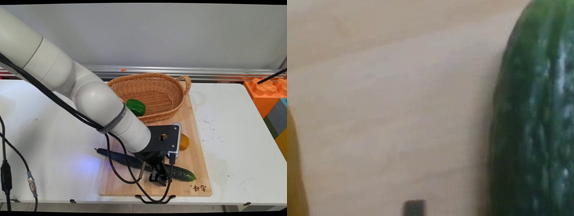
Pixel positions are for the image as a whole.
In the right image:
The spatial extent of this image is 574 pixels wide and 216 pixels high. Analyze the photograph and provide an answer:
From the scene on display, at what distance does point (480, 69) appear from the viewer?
0.247 metres

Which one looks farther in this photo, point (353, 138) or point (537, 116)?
point (353, 138)

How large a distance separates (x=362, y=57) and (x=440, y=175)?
60 mm

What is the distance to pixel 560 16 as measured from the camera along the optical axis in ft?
0.646

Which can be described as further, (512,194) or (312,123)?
(312,123)

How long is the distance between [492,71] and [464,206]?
5.5 centimetres

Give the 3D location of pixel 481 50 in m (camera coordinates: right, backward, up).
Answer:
(0.021, -0.249, 0.023)

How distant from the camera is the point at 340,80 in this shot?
0.833 feet

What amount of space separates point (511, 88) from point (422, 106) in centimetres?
5.6

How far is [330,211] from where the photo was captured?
9.49 inches

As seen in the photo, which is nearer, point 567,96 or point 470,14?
point 567,96

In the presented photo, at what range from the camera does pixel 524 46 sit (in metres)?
0.199

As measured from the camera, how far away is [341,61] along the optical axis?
25.6 cm

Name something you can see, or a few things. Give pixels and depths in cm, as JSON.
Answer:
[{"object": "cucumber", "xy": [550, 170], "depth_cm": 18.7}]

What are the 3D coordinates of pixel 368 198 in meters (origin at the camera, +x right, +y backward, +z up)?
(-0.025, -0.240, -0.036)

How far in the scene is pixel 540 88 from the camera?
19.2 cm

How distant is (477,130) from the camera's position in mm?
241
